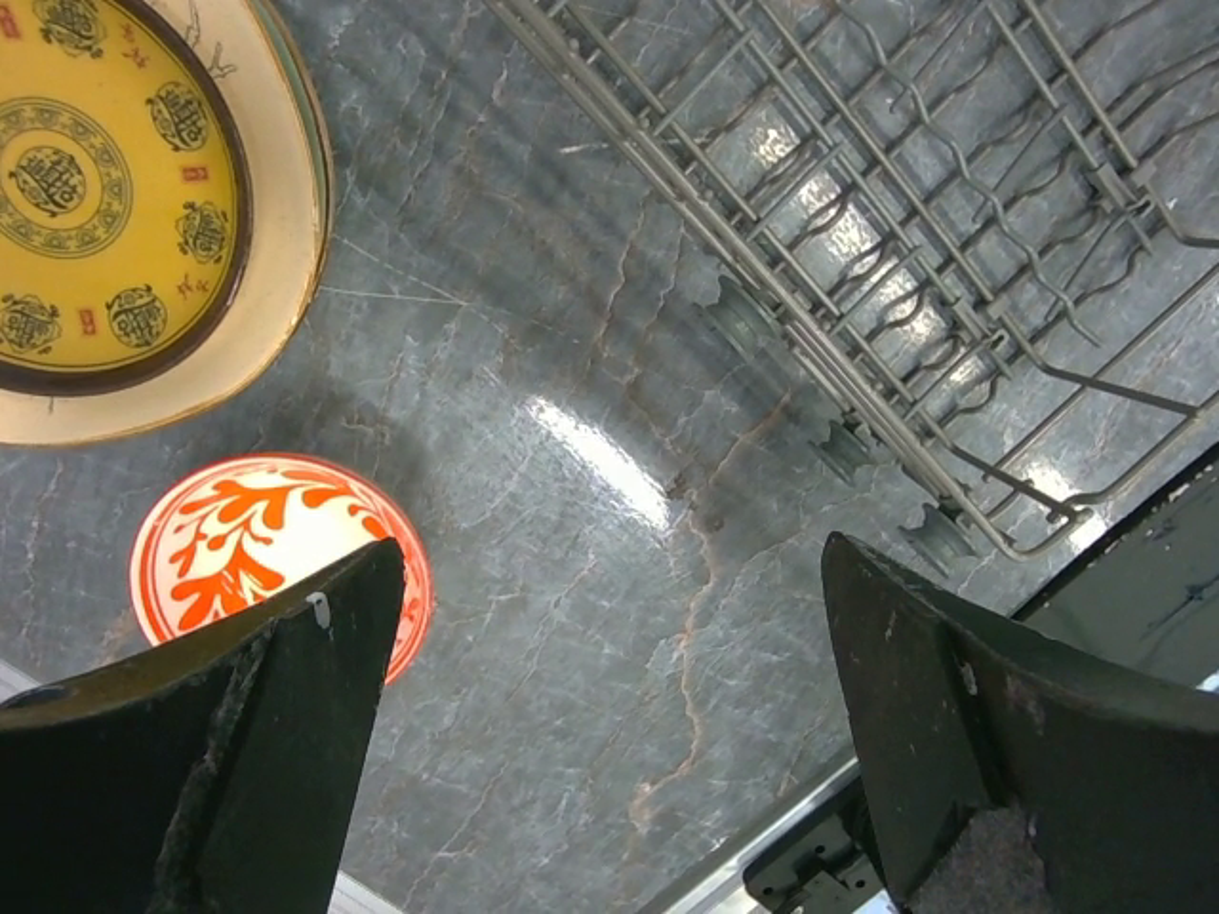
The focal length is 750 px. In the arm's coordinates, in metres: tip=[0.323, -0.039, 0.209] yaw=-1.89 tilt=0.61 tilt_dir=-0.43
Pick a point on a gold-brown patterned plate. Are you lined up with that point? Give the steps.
Gold-brown patterned plate: pixel (124, 181)
Where the gripper would land if lowered straight down: (584, 381)
Gap right in the picture ≈ -0.169 m
Gap up in the picture ≈ 0.085 m
Picture right, in the arm's axes = (cos(yaw), sin(yaw)) = (cos(-1.89), sin(-1.89)) = (-0.314, -0.949)
Picture up, in the arm's axes = (-sin(yaw), cos(yaw)) = (0.949, -0.314)
Move = gap right * picture right + gap up * picture up = -0.169 * (-0.314, -0.949) + 0.085 * (0.949, -0.314) = (0.134, 0.134) m
New position = tip + move = (0.323, -0.039) + (0.134, 0.134) = (0.457, 0.095) m
Distance to move = sqrt(0.134^2 + 0.134^2) = 0.190 m
Lined up (within 0.02 m)? 0.190 >= 0.02, so no
